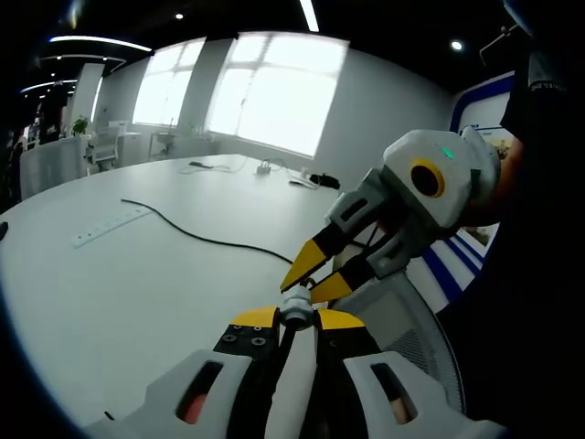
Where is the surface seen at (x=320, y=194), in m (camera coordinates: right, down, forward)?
(0.173, -0.194, 1.342)

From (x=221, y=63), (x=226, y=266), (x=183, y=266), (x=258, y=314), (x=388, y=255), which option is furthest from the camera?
(x=221, y=63)

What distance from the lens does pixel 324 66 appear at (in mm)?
1912

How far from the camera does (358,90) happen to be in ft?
6.159

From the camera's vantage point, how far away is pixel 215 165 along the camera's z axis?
130.6cm

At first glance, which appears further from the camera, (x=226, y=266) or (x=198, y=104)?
(x=198, y=104)

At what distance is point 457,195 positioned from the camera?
92 millimetres

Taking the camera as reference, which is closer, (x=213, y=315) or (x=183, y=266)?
(x=213, y=315)

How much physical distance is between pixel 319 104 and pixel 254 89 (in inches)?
39.21

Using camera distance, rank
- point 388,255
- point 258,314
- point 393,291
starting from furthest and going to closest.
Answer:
point 393,291 > point 388,255 > point 258,314

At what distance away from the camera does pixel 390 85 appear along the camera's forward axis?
1.732m

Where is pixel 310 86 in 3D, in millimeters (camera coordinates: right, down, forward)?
(190, -1761, 2064)

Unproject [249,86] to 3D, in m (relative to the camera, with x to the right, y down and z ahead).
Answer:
(-0.680, -1.977, 2.261)

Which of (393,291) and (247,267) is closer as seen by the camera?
(393,291)

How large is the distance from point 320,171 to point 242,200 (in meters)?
1.748

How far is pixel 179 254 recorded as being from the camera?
0.387 meters

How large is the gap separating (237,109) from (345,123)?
159.2 centimetres

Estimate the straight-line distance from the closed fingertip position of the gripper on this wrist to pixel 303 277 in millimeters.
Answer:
41

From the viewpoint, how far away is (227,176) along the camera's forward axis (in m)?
1.118

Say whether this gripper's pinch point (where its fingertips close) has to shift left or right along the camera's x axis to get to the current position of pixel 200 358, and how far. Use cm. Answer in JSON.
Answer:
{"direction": "left", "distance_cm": 3.9}

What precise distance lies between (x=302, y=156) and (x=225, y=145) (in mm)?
1228

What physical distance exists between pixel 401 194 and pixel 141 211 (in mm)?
673

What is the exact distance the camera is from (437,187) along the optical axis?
3.98 inches

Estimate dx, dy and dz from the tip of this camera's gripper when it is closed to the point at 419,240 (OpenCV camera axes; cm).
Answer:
(10.2, -4.3, 2.5)

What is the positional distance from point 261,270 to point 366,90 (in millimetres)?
2422

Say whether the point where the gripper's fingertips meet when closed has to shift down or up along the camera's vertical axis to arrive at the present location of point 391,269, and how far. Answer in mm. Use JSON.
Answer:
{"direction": "up", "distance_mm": 20}

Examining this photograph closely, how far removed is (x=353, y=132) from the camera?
82.01 inches
